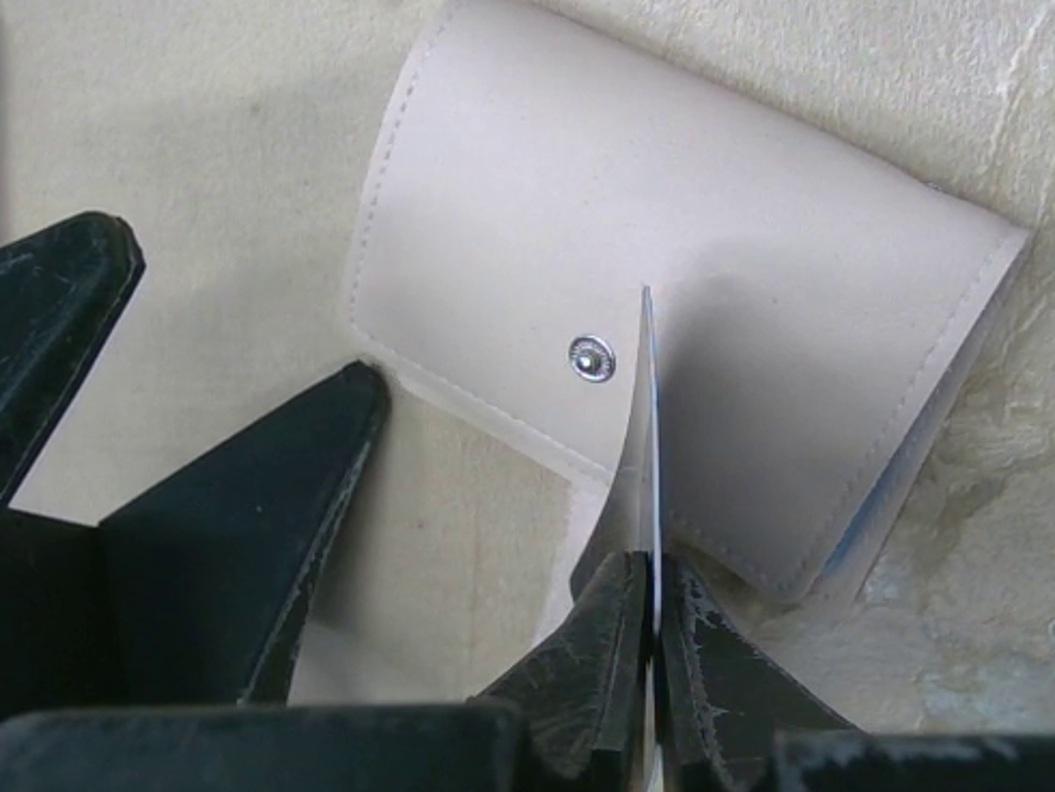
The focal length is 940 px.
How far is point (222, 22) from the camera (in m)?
0.203
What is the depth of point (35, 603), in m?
0.192
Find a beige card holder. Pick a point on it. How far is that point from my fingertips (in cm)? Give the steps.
Where the fingertips would meet: pixel (655, 585), depth ~ 14.8 cm
Beige card holder: pixel (584, 179), depth ~ 15.7 cm
Ahead = object depth - fingertip depth = 15.7 - 14.8 = 0.9 cm
Right of the fingertips ~ -1.2 cm
Down from the fingertips ~ -6.7 cm
Total distance = sqrt(ahead**2 + right**2 + down**2) = sqrt(0.9**2 + (-1.2)**2 + (-6.7)**2) = 6.9 cm
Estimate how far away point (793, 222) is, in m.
0.147
